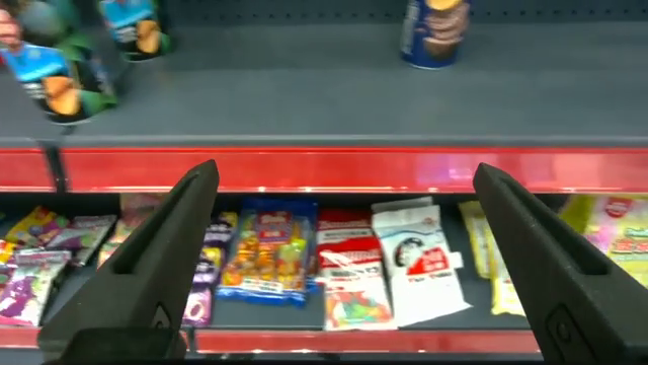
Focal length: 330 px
**Need depth of the spot at pixel (x=136, y=346) from the camera. Use mm. Leave out the unit.**
60

**Depth reading at the navy chip can @ (x=433, y=29)? Use mm. Leave out the unit.**
359

**How far would I have to move to get from the navy chip can @ (x=433, y=29) to the spot at pixel (x=136, y=346) in a straight line? Use mm. Leave out the unit.**
391

**Verify: the spot at pixel (x=619, y=15) has smaller depth from the camera than the spot at pixel (x=616, y=291). Yes or no?**
no

**Is the spot at pixel (x=357, y=304) in front of the spot at pixel (x=427, y=110), as seen from the camera? Yes or no?**
no

**What is the distance between the camera and the spot at pixel (x=388, y=320)? Use mm. Leave out the unit.**
591

